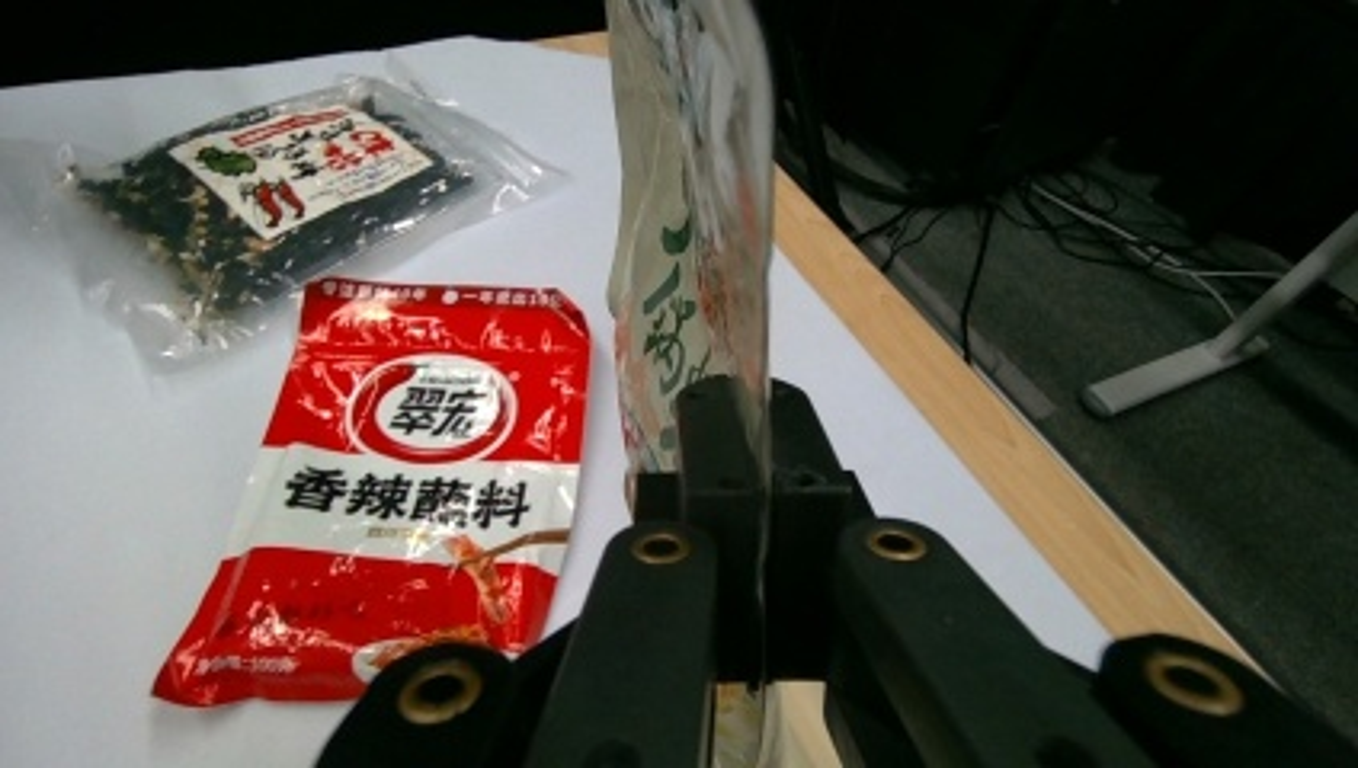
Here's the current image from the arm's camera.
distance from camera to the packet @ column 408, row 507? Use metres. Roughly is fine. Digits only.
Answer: 0.33
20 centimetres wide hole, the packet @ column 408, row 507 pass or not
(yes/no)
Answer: yes
